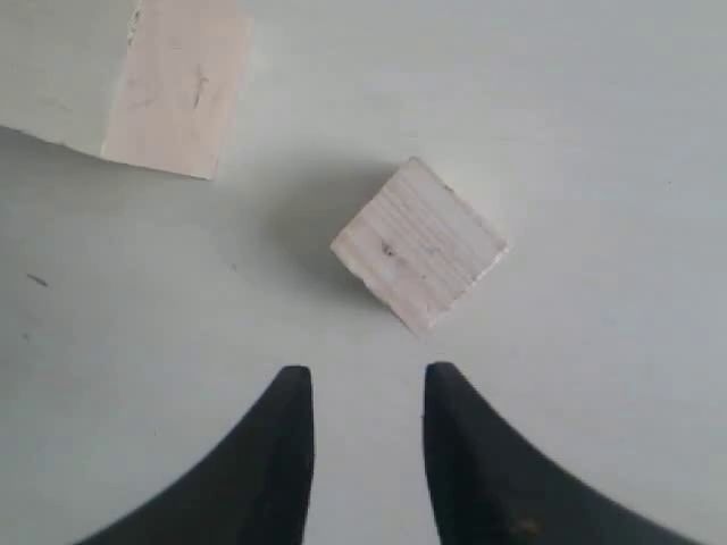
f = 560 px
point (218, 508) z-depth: 2.7 in
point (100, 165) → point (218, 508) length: 10.7 in
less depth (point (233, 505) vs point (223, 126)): point (233, 505)
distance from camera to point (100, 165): 11.8 in
